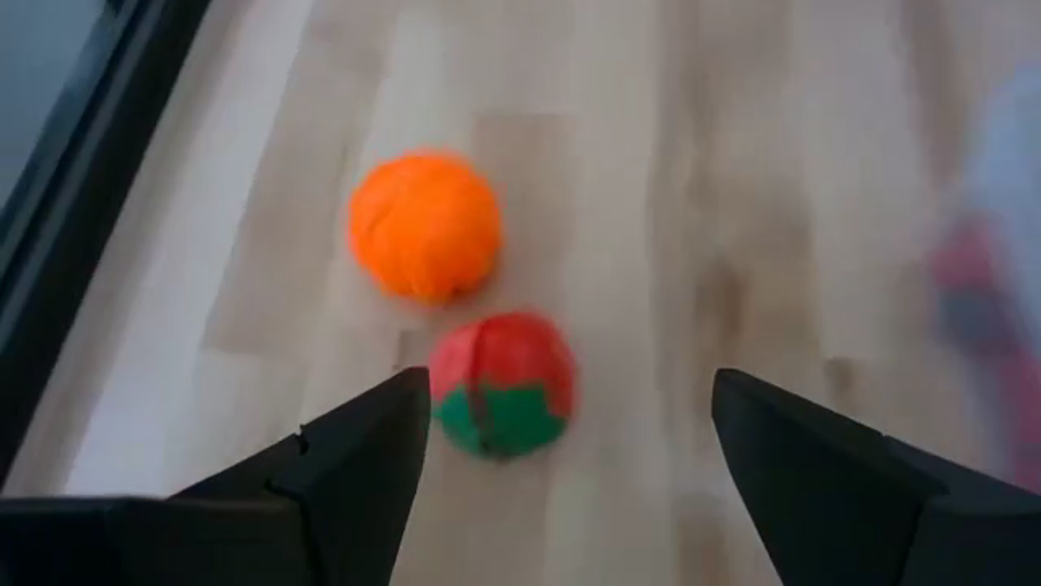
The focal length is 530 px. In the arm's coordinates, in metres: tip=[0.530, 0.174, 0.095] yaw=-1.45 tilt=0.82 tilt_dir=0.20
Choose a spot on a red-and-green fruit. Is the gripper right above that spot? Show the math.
Red-and-green fruit: pixel (500, 386)
Going straight down, the gripper lands at: (577, 452)
Offset right in the picture ≈ -0.020 m
Offset up in the picture ≈ 0.009 m
Picture right, in the arm's axes = (cos(yaw), sin(yaw)) = (cos(-1.45), sin(-1.45)) = (0.121, -0.993)
Picture up, in the arm's axes = (-sin(yaw), cos(yaw)) = (0.993, 0.121)
Move = offset right · picture right + offset up · picture up = -0.020 · (0.121, -0.993) + 0.009 · (0.993, 0.121) = (0.007, 0.021) m
New position = tip + move = (0.530, 0.174) + (0.007, 0.021) = (0.537, 0.195) m
Distance to move = √(0.007² + 0.021²) = 0.022 m
Lined up (within 0.02 m)? 0.022 ≥ 0.02, so no
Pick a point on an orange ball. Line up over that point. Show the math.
Orange ball: pixel (425, 227)
Going straight down, the gripper lands at: (577, 452)
Offset right in the picture ≈ -0.044 m
Offset up in the picture ≈ 0.062 m
Picture right, in the arm's axes = (cos(yaw), sin(yaw)) = (cos(-1.45), sin(-1.45)) = (0.121, -0.993)
Picture up, in the arm's axes = (-sin(yaw), cos(yaw)) = (0.993, 0.121)
Move = offset right · picture right + offset up · picture up = -0.044 · (0.121, -0.993) + 0.062 · (0.993, 0.121) = (0.056, 0.051) m
New position = tip + move = (0.530, 0.174) + (0.056, 0.051) = (0.586, 0.225) m
Distance to move = √(0.056² + 0.051²) = 0.076 m
Lined up before moving (within 0.02 m)? 0.076 ≥ 0.02, so no
